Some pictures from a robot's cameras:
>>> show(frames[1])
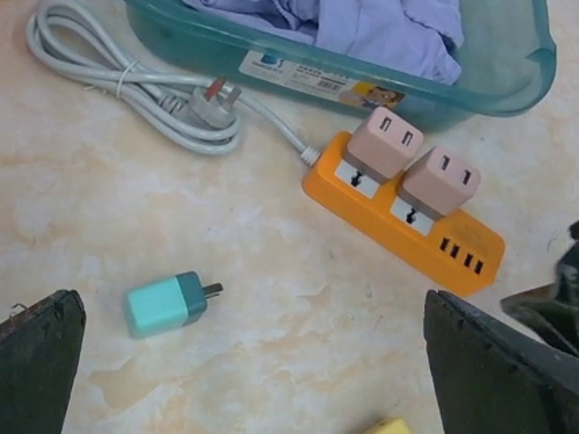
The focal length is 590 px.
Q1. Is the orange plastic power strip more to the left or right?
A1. right

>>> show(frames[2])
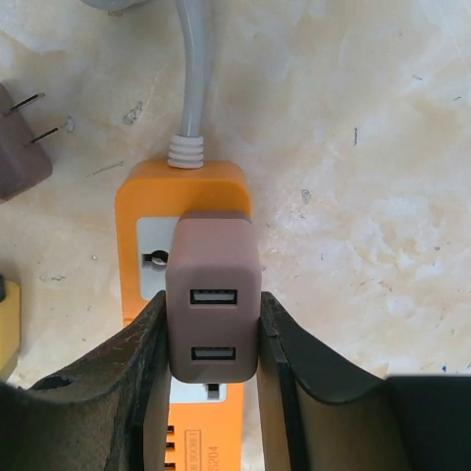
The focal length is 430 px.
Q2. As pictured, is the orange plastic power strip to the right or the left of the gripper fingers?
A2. left

